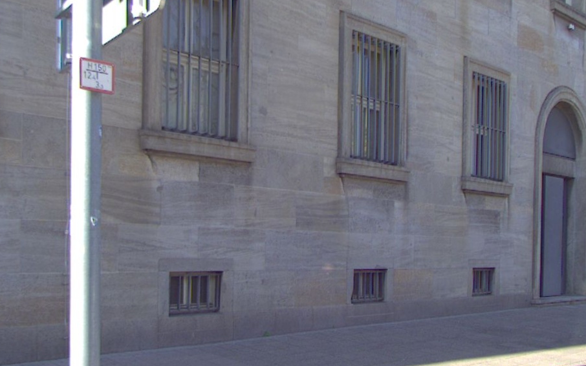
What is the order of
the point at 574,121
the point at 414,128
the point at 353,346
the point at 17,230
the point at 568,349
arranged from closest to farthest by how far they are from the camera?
the point at 17,230 → the point at 353,346 → the point at 568,349 → the point at 414,128 → the point at 574,121

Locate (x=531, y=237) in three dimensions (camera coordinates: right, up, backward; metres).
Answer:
(5.06, -1.13, -13.73)

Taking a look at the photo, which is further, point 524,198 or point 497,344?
point 524,198

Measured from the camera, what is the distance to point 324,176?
9.67 m

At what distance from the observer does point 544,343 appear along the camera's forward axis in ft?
29.7

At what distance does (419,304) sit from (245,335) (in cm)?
384

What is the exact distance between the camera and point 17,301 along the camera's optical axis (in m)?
6.54

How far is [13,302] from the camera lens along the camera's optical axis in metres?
6.51

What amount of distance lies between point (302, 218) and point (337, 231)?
2.45 ft

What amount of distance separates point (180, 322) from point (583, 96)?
11.6 meters

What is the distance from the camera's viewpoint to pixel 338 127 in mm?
9991

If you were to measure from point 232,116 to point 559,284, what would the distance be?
9891 millimetres

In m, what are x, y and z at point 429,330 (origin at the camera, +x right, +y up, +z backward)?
(2.05, -2.14, -9.61)

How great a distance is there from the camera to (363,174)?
33.5ft

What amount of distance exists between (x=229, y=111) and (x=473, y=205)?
586cm

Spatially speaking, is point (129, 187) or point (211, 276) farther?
point (211, 276)

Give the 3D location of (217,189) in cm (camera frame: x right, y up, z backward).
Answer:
(-98, -9, -836)

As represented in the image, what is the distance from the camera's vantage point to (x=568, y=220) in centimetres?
1584

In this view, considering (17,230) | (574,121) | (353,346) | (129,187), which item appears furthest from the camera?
(574,121)

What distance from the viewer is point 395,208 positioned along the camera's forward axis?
423 inches

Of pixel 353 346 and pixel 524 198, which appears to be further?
pixel 524 198

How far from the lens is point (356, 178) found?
10.1m

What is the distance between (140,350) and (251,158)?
2842mm
